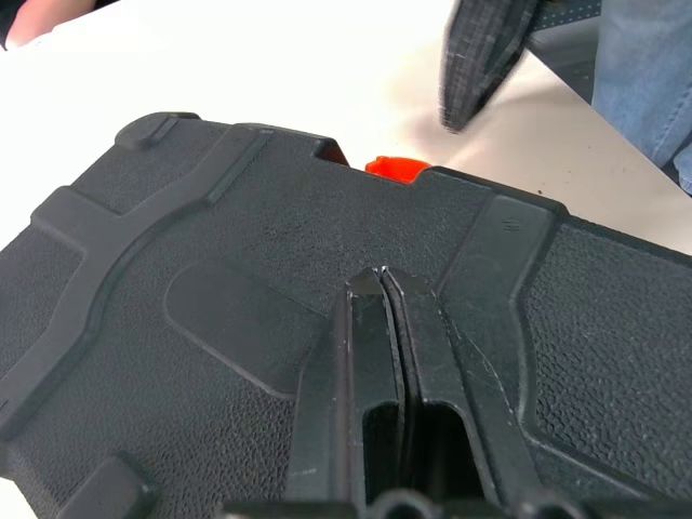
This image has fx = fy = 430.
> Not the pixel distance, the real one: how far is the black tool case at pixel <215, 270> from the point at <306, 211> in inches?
1.3
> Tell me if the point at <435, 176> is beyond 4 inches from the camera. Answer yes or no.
Yes
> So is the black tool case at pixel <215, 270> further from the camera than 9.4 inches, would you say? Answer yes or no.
No
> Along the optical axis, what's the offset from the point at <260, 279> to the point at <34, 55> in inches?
11.3
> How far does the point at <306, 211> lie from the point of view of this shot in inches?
5.1
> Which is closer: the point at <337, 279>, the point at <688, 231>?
point at <337, 279>
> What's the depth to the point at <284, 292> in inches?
4.5
